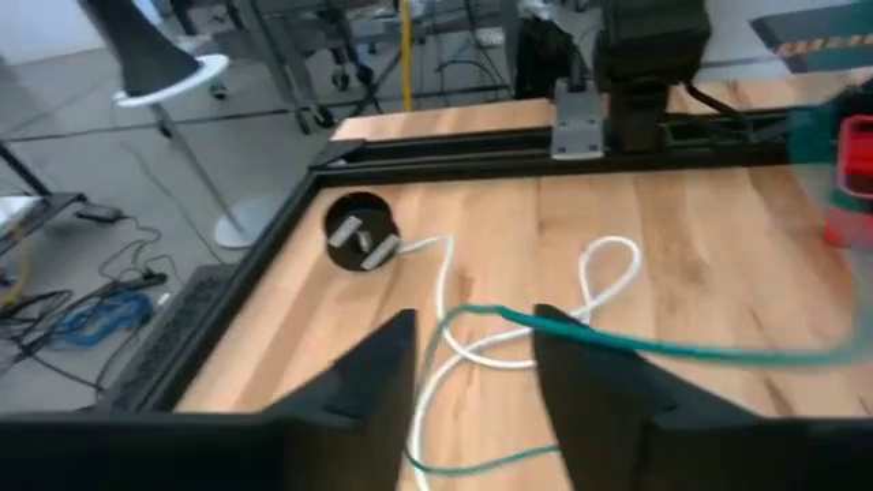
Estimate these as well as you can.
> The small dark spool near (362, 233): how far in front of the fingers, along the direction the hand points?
27.9 cm
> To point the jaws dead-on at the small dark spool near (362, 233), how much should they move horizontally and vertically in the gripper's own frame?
8.0 cm left, 6.6 cm down
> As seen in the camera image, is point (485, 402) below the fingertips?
yes
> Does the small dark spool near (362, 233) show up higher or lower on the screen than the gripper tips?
higher
